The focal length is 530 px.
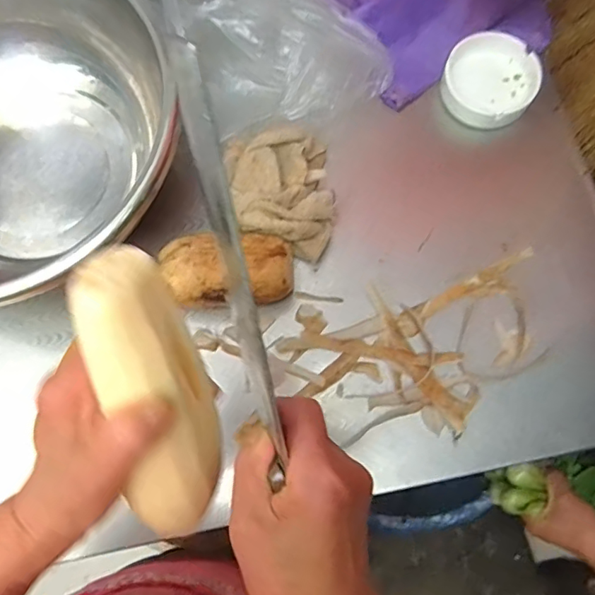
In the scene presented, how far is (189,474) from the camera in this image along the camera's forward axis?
11.32 inches

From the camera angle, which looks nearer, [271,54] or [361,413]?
[361,413]

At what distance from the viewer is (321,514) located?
252 millimetres

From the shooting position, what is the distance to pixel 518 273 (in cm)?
54.9

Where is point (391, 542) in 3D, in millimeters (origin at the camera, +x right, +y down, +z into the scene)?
(221, 578, 1245)

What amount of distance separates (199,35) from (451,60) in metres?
0.28

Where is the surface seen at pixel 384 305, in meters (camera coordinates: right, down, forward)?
(0.091, 0.008, 0.550)

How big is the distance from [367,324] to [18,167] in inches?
17.11

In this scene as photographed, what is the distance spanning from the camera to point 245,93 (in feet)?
2.05

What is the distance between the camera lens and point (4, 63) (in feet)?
1.97

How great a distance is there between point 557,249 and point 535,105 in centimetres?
17.6

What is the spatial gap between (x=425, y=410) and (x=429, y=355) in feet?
0.18

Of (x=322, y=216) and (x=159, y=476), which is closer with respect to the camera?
(x=159, y=476)

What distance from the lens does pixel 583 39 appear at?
0.67 m

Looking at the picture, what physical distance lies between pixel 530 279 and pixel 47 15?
59.9 cm

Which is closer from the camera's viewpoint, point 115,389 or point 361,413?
point 115,389

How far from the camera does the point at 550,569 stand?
1242 millimetres

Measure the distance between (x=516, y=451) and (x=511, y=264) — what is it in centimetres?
18.9

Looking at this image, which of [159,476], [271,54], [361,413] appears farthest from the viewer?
[271,54]

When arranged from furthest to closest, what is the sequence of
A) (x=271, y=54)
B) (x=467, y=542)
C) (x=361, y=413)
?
(x=467, y=542), (x=271, y=54), (x=361, y=413)

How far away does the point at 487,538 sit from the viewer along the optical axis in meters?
1.22

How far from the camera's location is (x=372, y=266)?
56.4 centimetres

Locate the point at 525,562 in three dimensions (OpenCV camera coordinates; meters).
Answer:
(0.519, 0.602, 1.200)
